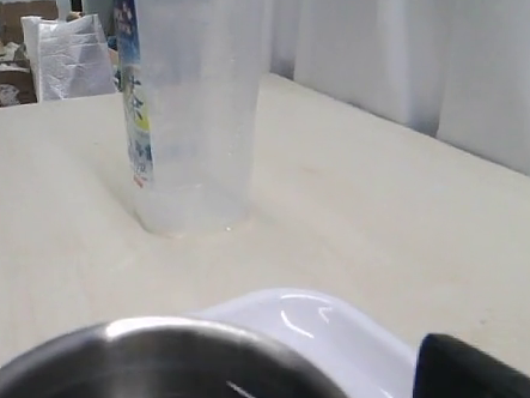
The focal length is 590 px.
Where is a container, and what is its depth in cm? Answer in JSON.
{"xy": [189, 41], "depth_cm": 27.6}
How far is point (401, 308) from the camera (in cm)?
26.8
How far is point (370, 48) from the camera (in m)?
0.495
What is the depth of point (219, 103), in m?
0.297
